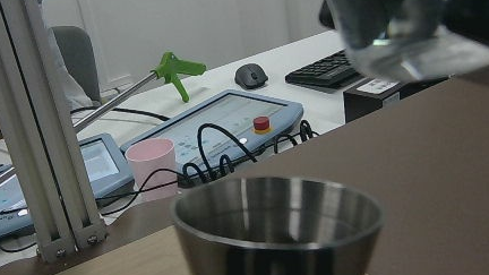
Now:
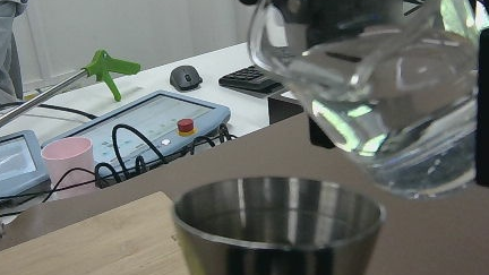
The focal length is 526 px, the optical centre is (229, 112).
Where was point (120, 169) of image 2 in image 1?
[204, 168]
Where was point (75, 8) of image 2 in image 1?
[129, 13]
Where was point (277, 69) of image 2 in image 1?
moved
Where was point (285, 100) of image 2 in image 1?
[364, 94]
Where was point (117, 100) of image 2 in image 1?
[185, 101]
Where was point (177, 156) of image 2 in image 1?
[256, 155]
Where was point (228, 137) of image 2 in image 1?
[309, 134]
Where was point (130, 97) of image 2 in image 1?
[199, 98]
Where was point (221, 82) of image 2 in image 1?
[288, 78]
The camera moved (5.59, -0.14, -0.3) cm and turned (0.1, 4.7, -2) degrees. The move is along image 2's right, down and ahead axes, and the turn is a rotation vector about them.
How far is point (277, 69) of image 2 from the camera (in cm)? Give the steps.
Same point in image 1: it moved, so can't triangulate
Depth ≈ 15.1 cm
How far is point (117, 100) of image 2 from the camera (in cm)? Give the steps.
Same point in image 1: (185, 101)
Lens distortion: small
With the camera's turn undone = (185, 101) rotated by (-0.1, -4.7, 2) degrees = (142, 100)
Disparity in x = 142 − 117 = 25 px
Pixels from centre = 142 − 229 = -87 px
Depth = (focal length × move right − pixels from centre × move ahead) ÷ disparity = (526 × 5.59 − (-87) × (-0.3)) ÷ 25 = (2940.34 − 26.1) ÷ 25 = 2914.24 ÷ 25 = 116.6 cm
